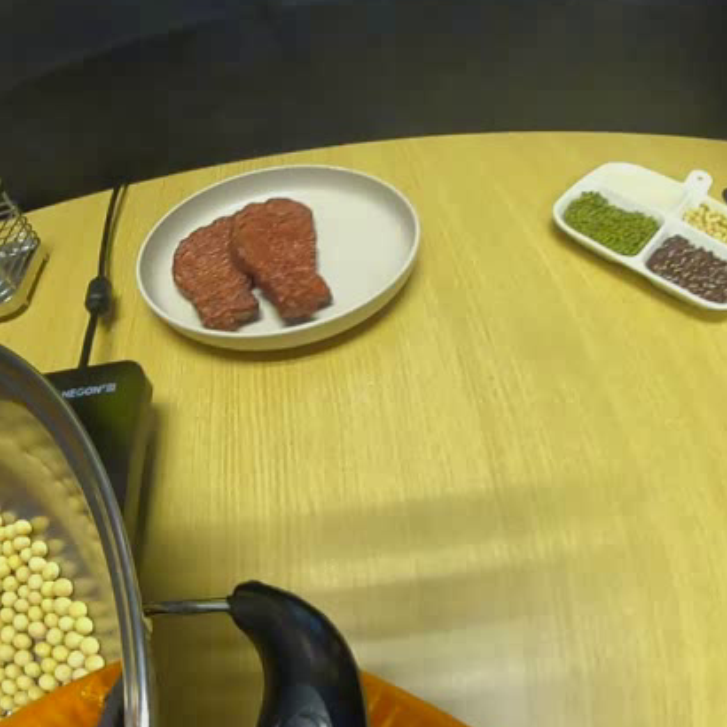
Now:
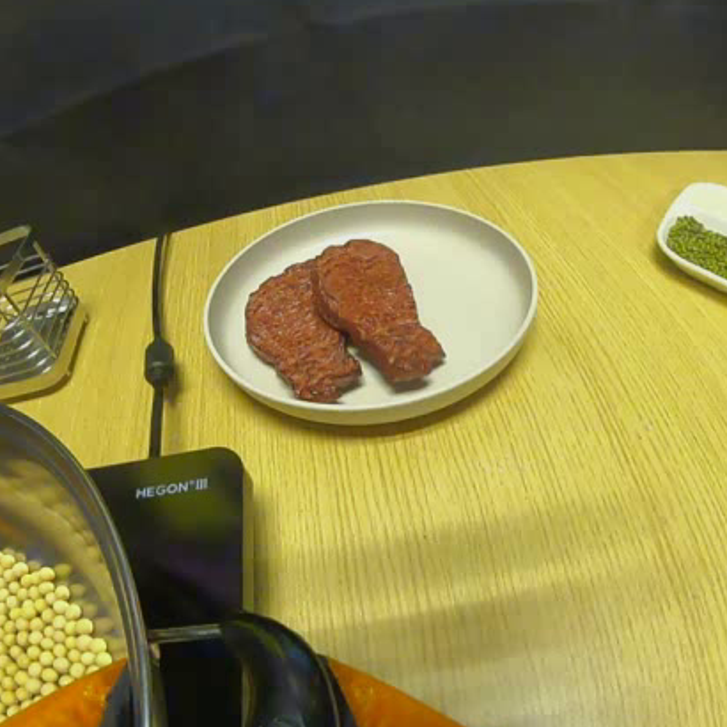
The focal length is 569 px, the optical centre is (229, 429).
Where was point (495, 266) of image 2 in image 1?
[389, 225]
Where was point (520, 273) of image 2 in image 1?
[408, 231]
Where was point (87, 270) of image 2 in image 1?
[49, 216]
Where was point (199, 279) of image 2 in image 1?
[141, 227]
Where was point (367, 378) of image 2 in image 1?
[264, 313]
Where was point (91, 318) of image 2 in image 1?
[50, 256]
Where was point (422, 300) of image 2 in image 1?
[323, 251]
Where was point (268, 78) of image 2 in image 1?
[221, 53]
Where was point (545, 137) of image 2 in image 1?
[479, 113]
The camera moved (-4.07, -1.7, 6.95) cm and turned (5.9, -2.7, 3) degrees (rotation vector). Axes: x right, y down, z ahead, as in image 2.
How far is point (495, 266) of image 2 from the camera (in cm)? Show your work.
In image 1: (389, 225)
Lens distortion: too large to triangulate
Depth by eye ≈ 33.1 cm
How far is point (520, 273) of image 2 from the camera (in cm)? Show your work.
In image 1: (408, 231)
Lens distortion: too large to triangulate
Depth by eye ≈ 30.8 cm
